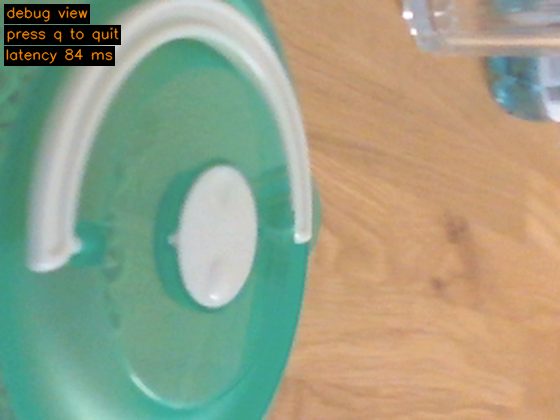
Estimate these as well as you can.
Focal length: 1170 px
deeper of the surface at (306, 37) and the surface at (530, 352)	The surface at (530, 352)
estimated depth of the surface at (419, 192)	63.2 cm
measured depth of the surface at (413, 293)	62.5 cm
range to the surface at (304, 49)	52.6 cm
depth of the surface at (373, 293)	58.5 cm
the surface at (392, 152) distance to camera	60.4 cm
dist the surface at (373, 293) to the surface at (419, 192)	7.4 cm
